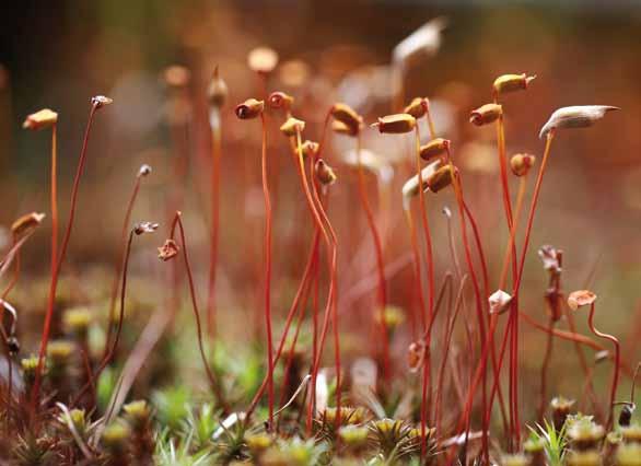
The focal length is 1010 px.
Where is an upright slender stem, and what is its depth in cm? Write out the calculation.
Pixel: (60, 265)
Endpoints: (32, 418), (93, 103)
Size in the image = sqrt((93 - 32)^2 + (418 - 103)^2) = 321 px
Real size: about 3.9 cm
Distance from the camera = focal length * real size / size in the image = 1010 * 3.9 / 321 = 12.3 cm
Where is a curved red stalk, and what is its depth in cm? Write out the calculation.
Pixel: (431, 295)
Endpoints: (418, 128), (424, 453)
Size in the image = sqrt((424 - 418)^2 + (453 - 128)^2) = 325 px
Real size: about 3.9 cm
Distance from the camera = focal length * real size / size in the image = 1010 * 3.9 / 325 = 12.1 cm
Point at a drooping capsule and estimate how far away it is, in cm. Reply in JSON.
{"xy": [575, 117], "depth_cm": 11.9}
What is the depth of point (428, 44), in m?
0.15
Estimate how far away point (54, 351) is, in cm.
14.4
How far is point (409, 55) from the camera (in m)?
0.15
